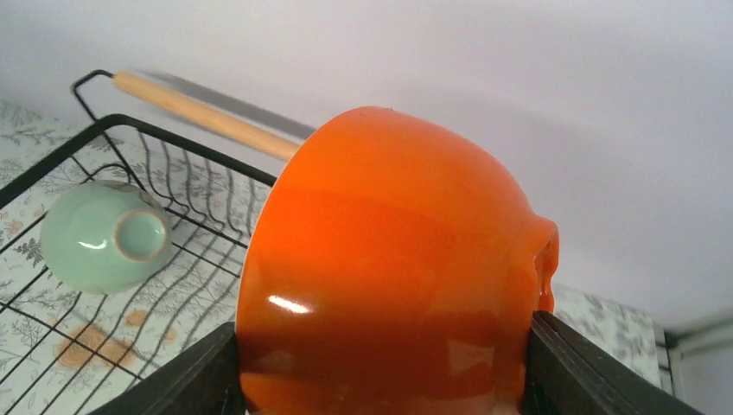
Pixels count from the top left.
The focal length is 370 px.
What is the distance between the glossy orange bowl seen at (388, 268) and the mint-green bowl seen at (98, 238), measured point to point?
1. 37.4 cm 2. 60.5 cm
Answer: 1
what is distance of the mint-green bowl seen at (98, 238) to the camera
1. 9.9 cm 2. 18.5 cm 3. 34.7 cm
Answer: 3
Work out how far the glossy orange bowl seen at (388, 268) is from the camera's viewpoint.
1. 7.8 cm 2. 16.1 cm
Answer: 1
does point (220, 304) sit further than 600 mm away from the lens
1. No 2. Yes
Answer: 1
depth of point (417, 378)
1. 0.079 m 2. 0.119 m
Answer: 1
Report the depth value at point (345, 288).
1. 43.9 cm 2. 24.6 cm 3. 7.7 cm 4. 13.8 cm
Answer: 3
